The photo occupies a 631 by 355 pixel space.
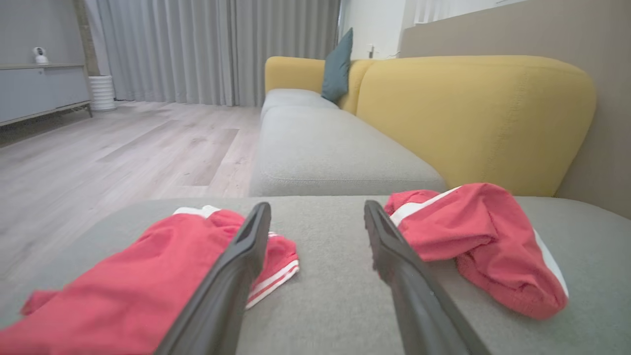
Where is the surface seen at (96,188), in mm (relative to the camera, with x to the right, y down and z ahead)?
(-1051, -1, 1119)

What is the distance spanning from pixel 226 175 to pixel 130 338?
124.1 centimetres

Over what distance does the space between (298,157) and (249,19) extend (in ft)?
10.580

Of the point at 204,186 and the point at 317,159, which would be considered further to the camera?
the point at 204,186

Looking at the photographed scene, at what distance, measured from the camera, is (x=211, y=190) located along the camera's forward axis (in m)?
1.185

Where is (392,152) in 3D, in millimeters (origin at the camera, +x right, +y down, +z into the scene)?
(254, -117, 790)

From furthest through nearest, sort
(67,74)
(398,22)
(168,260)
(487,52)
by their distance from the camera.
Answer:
(67,74), (398,22), (487,52), (168,260)

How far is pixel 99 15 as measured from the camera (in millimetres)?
2728

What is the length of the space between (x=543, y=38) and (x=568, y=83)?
347 millimetres

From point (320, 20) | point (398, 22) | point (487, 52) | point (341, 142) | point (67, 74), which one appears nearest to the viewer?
point (341, 142)

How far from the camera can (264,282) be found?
25.1cm

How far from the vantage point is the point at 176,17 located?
9.419ft

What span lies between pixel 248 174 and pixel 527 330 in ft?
4.299

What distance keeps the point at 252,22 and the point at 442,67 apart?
3066mm

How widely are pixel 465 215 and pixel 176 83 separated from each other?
3.834 meters

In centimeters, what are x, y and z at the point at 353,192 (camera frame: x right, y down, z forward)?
(10.1, 1.1, 63.1)

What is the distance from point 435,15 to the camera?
1551 millimetres

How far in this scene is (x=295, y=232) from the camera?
1.120 feet

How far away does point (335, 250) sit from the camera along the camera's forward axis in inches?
12.32

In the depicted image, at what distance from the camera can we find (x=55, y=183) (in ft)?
3.695

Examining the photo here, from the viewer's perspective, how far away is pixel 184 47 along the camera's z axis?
9.869 ft

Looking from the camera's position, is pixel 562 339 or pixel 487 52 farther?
pixel 487 52

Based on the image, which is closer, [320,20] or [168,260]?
[168,260]
